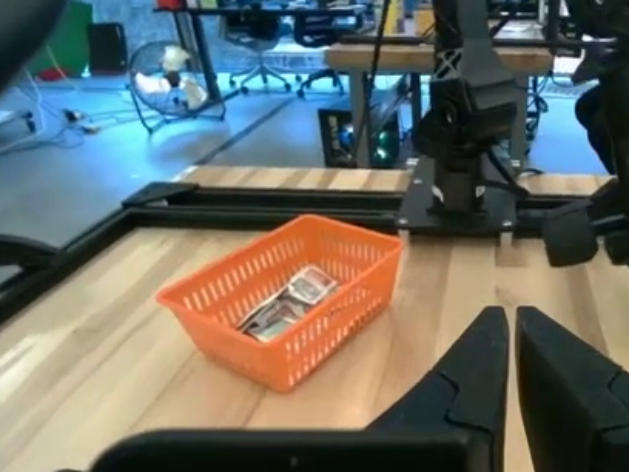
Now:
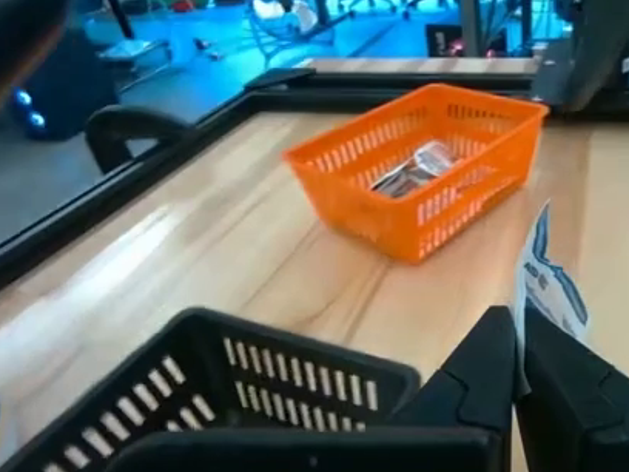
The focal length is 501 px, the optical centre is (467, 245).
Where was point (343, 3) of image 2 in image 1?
[234, 80]
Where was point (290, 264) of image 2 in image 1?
[165, 397]
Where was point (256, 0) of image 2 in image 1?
[139, 75]
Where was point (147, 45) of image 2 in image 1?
[4, 116]
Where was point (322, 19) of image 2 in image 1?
[213, 95]
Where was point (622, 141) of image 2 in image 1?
[476, 256]
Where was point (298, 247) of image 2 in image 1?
[173, 378]
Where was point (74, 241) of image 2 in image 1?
out of view
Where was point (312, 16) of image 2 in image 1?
[201, 92]
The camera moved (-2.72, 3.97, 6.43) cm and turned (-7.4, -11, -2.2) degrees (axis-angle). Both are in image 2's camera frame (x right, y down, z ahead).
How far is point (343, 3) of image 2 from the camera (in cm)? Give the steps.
Match in image 1: (234, 80)
Lens distortion: small
Corrected for the turn = (234, 80) rotated by (7.4, 11, 2.2) degrees = (341, 12)
Disparity in y = 12 − 3 = 9 px, too small to triangulate
Depth by eye ≈ 406.1 cm
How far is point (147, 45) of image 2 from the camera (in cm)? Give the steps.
Match in image 1: (4, 116)
Lens distortion: too large to triangulate
Depth by eye ≈ 369.6 cm
